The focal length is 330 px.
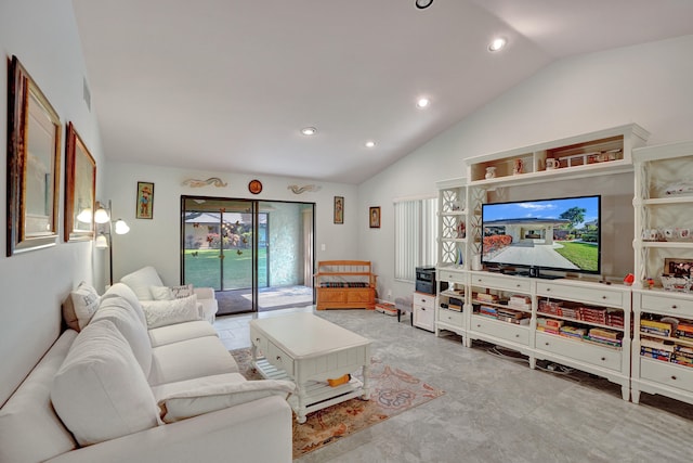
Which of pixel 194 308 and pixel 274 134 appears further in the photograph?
pixel 274 134

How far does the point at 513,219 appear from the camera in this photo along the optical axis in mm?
3625

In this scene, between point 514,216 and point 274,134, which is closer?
point 514,216

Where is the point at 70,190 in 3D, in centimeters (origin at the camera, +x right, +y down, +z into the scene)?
(-179, -27, 218)

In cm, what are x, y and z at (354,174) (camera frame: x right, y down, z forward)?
(15, -104, 609)

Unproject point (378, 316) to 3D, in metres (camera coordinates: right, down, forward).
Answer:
(0.51, 1.35, 5.34)

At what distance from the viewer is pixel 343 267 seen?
6.35 m

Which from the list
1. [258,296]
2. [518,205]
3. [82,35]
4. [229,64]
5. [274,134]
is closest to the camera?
[82,35]

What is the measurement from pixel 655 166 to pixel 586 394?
2010 millimetres

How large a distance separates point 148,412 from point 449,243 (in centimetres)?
402

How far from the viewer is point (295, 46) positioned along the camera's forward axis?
286 centimetres

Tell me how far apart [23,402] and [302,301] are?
5.16 metres

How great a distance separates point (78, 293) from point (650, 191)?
4356 mm

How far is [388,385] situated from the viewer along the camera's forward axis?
9.60 feet

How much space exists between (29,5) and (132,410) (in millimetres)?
1643

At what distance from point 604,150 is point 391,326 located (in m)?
3.20

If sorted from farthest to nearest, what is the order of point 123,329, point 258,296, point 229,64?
point 258,296 > point 229,64 > point 123,329

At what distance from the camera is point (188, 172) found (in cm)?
509

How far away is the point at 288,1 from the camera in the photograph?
2.40 metres

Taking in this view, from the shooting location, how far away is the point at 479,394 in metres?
2.78

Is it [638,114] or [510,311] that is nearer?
[638,114]

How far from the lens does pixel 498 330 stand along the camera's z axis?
3.61m

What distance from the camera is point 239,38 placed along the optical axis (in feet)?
8.82
